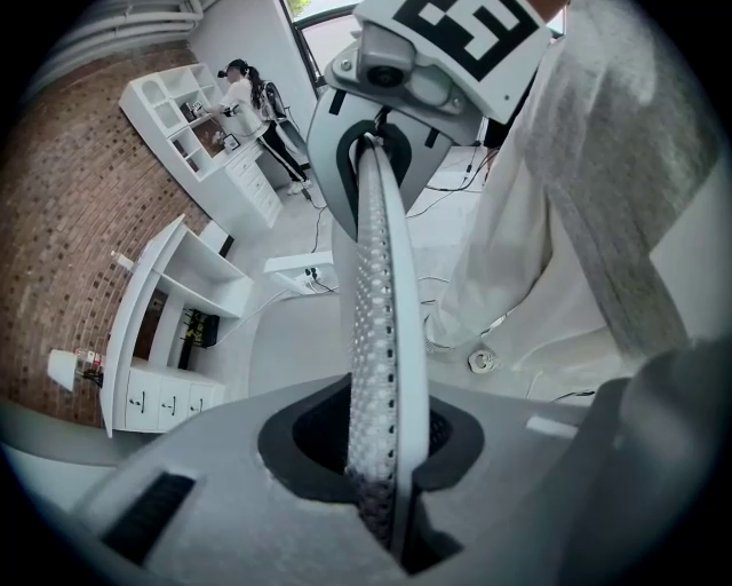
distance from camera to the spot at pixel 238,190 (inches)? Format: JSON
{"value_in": 45.8}

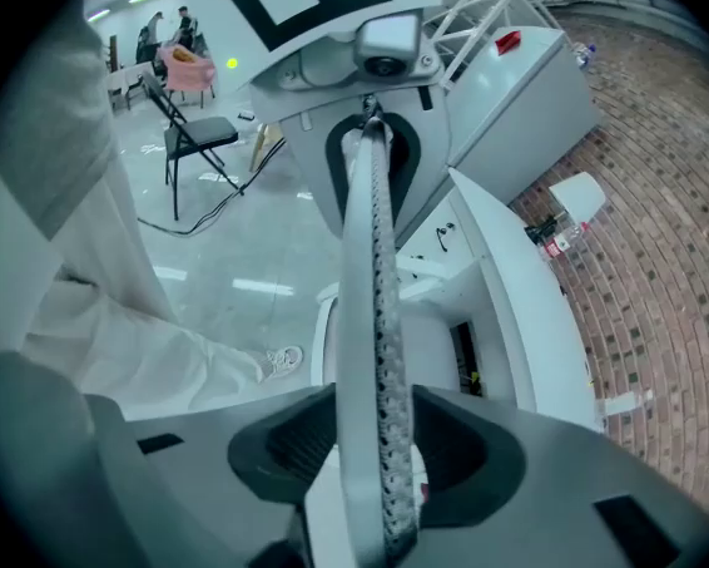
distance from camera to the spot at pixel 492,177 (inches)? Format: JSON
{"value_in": 31.1}

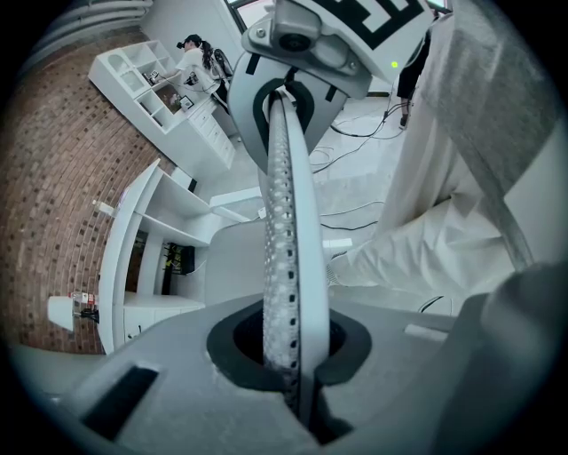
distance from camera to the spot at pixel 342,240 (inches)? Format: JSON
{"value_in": 32.8}

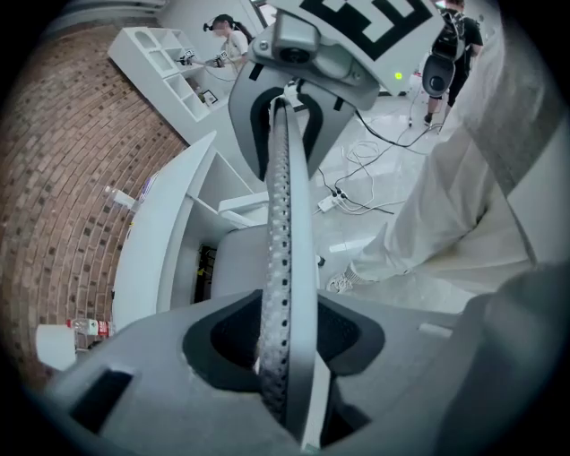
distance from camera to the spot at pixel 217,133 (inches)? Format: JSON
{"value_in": 40.0}

